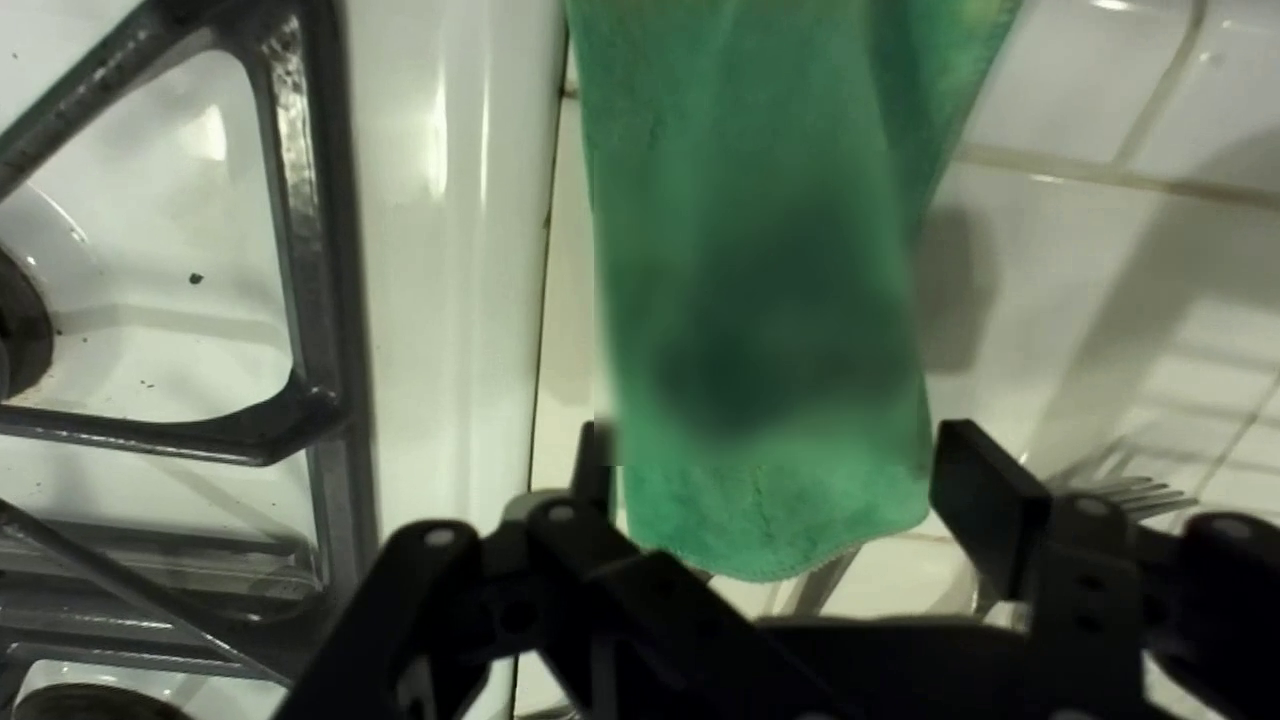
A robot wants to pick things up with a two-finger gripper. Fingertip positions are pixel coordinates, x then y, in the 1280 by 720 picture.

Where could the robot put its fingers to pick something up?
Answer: [[1132, 522], [1172, 456]]

